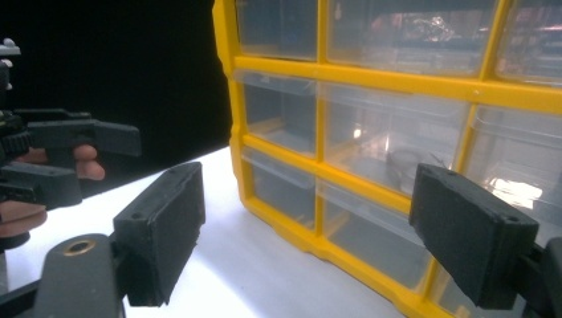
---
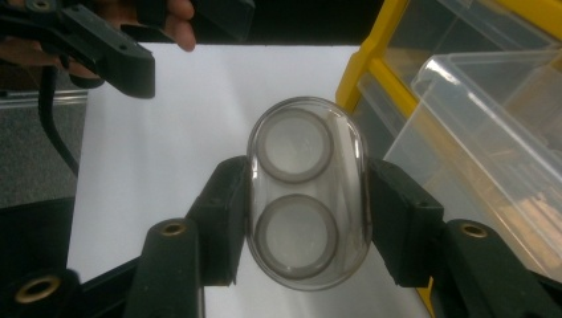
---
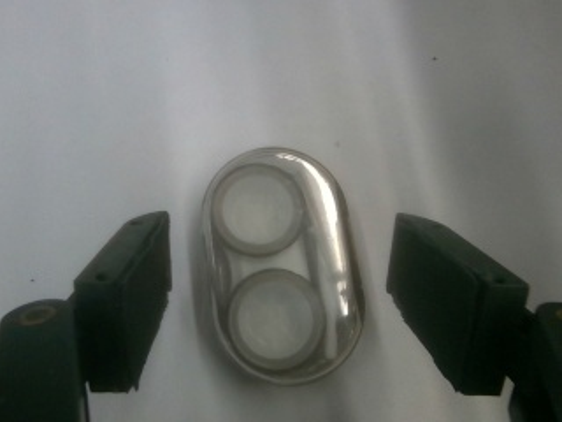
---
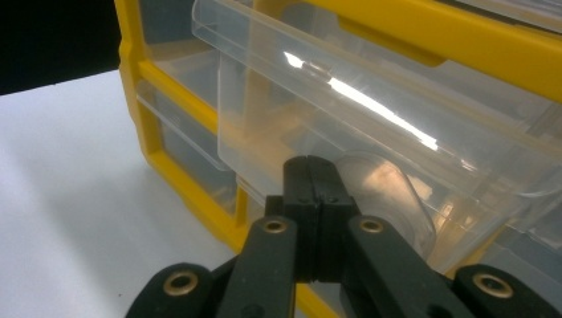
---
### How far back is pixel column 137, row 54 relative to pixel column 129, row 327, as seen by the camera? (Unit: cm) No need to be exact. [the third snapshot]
7 cm

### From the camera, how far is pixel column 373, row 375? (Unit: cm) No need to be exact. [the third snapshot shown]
11 cm

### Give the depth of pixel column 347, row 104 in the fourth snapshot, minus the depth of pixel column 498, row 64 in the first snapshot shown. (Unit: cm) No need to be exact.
-8 cm

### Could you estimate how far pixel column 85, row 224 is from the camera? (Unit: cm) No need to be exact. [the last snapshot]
25 cm

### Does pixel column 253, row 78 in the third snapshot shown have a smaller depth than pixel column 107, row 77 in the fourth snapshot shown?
Yes

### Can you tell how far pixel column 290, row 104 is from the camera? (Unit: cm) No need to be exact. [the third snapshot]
13 cm

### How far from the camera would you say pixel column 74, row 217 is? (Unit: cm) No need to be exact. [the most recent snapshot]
25 cm

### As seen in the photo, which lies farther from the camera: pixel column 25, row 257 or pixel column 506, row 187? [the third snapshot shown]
Pixel column 506, row 187

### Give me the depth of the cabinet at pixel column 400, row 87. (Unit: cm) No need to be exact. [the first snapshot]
20 cm

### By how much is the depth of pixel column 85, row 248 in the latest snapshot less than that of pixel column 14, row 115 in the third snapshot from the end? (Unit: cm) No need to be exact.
85 cm

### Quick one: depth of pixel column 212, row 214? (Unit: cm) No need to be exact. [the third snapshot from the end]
7 cm

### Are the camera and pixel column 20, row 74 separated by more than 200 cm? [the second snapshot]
No

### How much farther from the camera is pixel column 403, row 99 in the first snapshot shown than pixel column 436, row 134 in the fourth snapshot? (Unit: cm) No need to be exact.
13 cm

